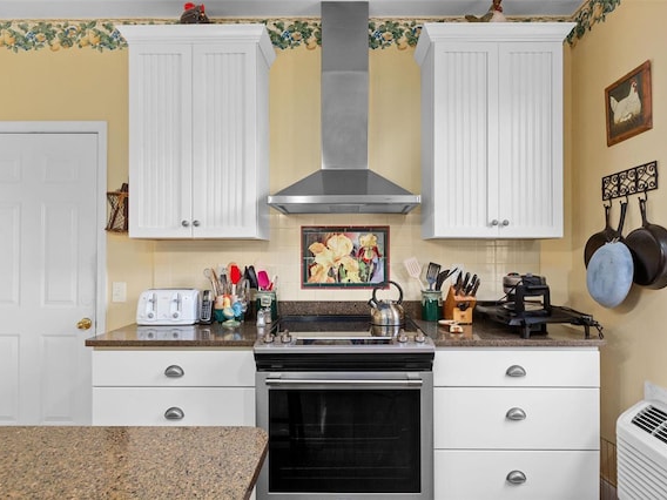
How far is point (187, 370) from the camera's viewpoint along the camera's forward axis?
2030 millimetres

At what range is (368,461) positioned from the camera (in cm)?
194

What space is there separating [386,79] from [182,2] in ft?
4.13

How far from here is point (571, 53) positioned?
2.64 metres

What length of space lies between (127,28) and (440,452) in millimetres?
2596

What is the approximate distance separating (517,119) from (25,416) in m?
3.30

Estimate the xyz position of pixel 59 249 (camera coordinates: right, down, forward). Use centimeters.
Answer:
(-163, 0, 269)

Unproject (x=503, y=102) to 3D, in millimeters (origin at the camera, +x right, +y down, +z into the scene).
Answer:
(889, -771, 2293)

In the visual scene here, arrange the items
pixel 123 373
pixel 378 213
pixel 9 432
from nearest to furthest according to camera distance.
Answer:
pixel 9 432, pixel 123 373, pixel 378 213

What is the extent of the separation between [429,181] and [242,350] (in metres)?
1.33

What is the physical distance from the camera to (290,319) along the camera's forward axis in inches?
103

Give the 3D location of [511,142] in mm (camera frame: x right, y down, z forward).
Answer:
(935, -564, 2300)

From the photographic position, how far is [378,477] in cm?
193

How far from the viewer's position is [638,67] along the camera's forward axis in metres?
1.97

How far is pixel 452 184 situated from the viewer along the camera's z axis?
233 cm

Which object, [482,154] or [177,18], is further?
[177,18]

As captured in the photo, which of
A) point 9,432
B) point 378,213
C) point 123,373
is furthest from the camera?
point 378,213

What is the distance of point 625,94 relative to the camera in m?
2.06

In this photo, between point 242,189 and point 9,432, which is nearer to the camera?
point 9,432

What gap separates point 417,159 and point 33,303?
2.46m

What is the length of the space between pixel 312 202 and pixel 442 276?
89 centimetres

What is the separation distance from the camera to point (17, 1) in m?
2.57
